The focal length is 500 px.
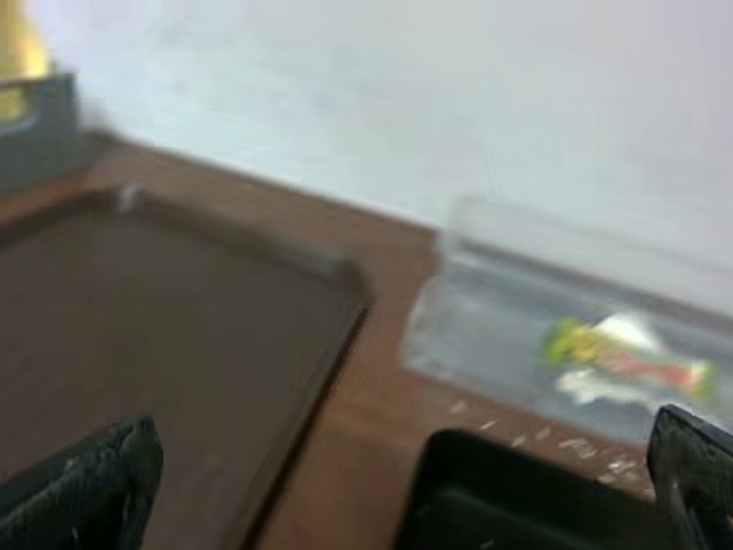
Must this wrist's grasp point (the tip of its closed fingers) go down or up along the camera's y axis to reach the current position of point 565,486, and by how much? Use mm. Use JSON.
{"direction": "down", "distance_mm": 83}

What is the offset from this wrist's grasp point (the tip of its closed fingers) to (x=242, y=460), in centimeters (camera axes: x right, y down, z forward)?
(-7.5, 7.1, 19.1)

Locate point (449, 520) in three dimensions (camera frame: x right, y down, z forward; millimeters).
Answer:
(47, 137, 274)

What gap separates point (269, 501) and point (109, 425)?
0.103 metres

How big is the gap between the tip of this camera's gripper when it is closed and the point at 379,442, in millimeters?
234

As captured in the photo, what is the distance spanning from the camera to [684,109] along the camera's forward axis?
0.473 m

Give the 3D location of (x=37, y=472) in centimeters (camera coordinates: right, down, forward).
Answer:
(-4.6, 2.8, 7.2)

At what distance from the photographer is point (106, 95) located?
646 mm

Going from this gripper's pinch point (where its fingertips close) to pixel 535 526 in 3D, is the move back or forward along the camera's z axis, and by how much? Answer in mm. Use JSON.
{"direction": "forward", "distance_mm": 184}

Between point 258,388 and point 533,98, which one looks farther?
point 533,98

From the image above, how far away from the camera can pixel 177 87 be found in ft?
2.014

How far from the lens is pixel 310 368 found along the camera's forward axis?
1.181ft

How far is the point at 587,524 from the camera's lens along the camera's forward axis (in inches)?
10.70

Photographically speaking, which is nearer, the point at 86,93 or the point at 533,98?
the point at 533,98

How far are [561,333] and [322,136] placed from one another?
0.358 metres

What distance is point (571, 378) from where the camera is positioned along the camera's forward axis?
0.376 m

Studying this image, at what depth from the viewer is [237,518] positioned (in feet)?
0.842

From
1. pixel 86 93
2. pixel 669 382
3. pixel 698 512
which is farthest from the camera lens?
pixel 86 93

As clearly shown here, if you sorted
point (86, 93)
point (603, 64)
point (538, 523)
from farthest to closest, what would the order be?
1. point (86, 93)
2. point (603, 64)
3. point (538, 523)

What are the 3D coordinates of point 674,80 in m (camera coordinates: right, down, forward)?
(0.302, -0.191, 0.465)

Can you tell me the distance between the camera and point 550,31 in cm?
47.7

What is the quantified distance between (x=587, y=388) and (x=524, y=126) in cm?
29.0

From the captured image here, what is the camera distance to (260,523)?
0.850ft

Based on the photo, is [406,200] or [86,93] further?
[86,93]

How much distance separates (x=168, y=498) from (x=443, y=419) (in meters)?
0.177

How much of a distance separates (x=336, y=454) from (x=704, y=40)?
493 mm

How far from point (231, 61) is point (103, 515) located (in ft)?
1.916
